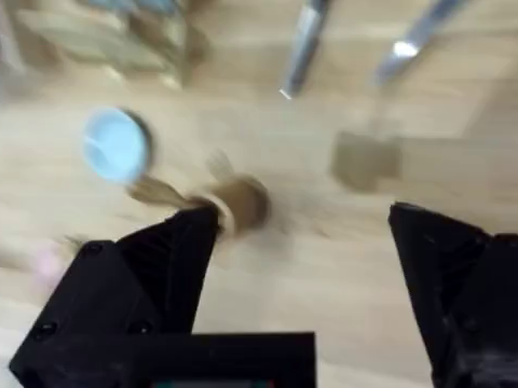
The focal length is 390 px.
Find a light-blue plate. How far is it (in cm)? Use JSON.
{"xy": [117, 146], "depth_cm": 43.0}
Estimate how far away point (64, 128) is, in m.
0.455
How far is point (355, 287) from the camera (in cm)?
37.6
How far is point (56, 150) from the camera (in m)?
0.464
